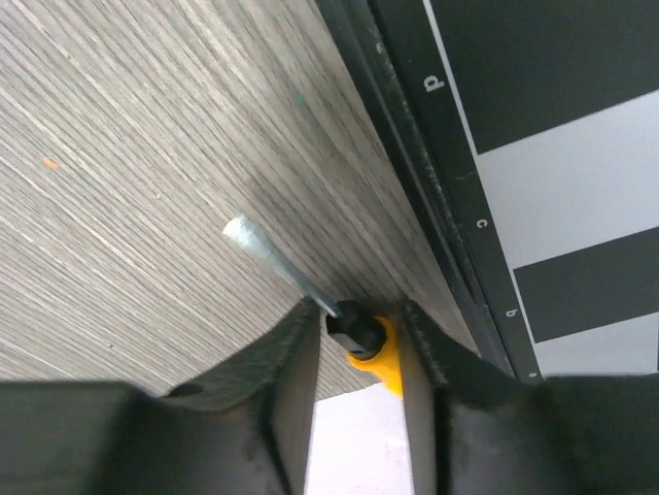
The distance from the camera to the point at (266, 303) comes out to 15 cm.
Of the two, the point at (511, 227) and the point at (11, 287), the one nearest the camera is the point at (511, 227).
The real-world distance between the point at (122, 42) and the point at (511, 227) is approximately 9 cm.
The nearer to the camera, of the point at (62, 182) and the point at (335, 30), is the point at (335, 30).
In camera coordinates, the point at (556, 21) has a depth of 7 cm.
